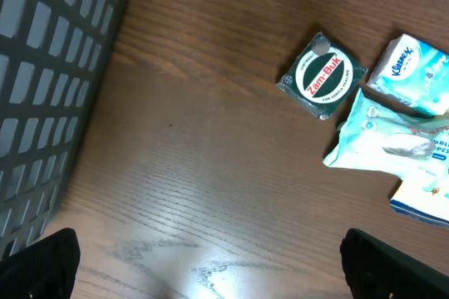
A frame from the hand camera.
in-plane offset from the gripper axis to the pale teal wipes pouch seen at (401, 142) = 18.6 cm right; 3.4 cm down
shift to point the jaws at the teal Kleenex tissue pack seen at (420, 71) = 20.3 cm right; 2.8 cm up
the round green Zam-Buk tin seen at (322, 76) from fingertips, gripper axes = 11.4 cm right; 2.0 cm up; 20.0 cm forward
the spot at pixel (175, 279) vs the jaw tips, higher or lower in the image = lower
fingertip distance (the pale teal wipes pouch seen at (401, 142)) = 25.0 cm
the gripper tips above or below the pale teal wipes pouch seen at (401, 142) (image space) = below
